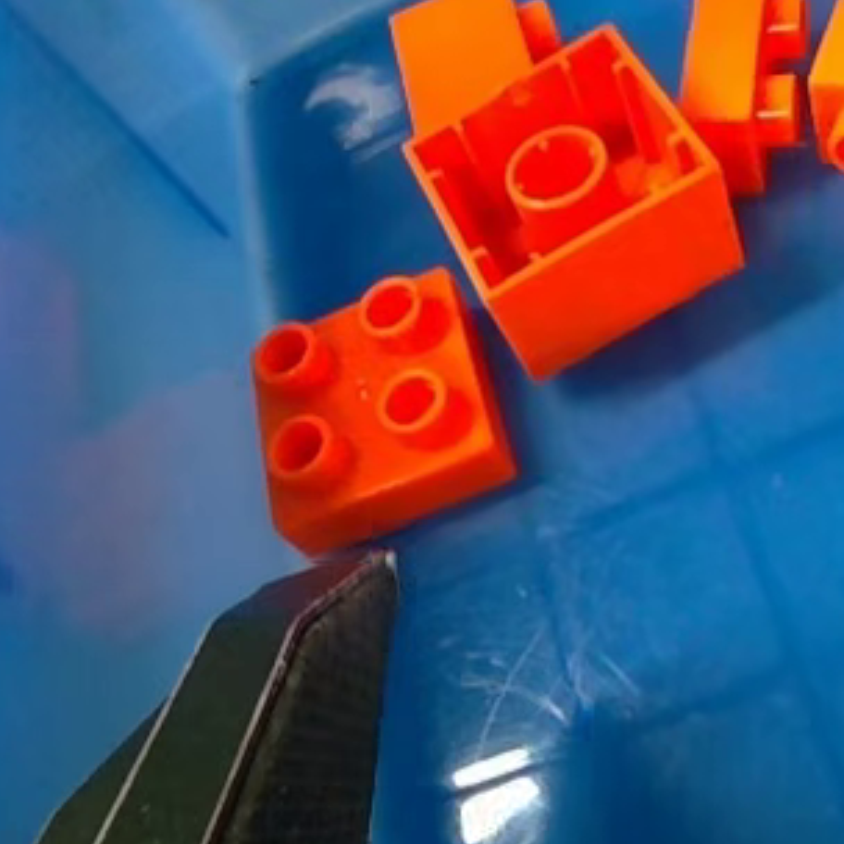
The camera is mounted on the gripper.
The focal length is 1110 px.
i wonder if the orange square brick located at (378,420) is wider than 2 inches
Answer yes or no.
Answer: No
